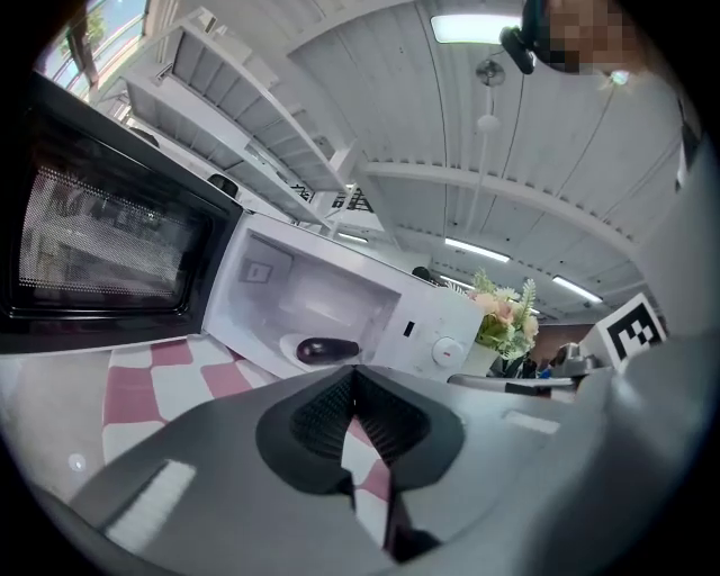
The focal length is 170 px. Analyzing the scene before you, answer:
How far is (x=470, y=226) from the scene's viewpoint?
2.644 m

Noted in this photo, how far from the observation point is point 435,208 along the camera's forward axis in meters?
2.709

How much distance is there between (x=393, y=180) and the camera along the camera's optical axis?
251.2 centimetres

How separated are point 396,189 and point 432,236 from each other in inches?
56.46

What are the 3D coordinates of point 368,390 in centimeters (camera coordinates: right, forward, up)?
(0.6, 8.8, -6.3)

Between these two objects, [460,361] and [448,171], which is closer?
[460,361]

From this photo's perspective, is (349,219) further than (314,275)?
Yes

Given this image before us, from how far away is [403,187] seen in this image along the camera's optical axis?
256.5 centimetres

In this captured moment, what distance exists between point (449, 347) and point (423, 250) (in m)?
4.317

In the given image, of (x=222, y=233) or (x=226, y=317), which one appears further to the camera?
(x=226, y=317)

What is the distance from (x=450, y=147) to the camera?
4.948ft

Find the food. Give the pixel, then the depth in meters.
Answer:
(326, 351), 0.255 meters

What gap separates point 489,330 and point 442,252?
13.892 feet

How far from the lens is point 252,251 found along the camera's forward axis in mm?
312

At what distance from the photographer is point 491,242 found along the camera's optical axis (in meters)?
2.726

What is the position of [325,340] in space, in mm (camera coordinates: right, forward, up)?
(-51, 263, -95)

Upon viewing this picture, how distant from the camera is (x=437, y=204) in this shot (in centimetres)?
257.6

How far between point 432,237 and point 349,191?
2611mm
